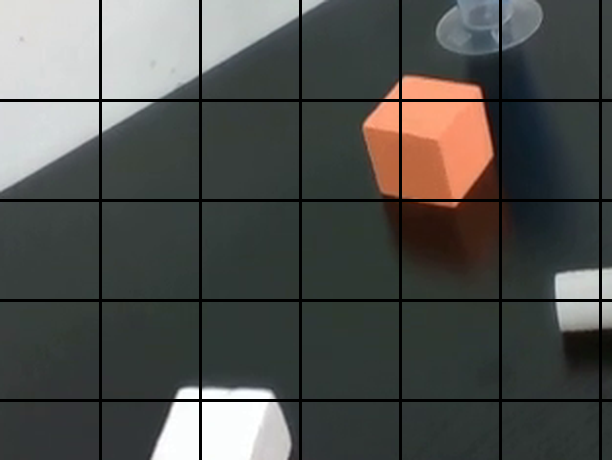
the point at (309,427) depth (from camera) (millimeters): 421
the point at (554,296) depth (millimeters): 438
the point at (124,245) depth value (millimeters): 541
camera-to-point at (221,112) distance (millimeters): 612
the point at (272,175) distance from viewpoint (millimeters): 554
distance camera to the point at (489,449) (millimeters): 391
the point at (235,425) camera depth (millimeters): 393
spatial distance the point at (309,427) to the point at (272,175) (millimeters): 164
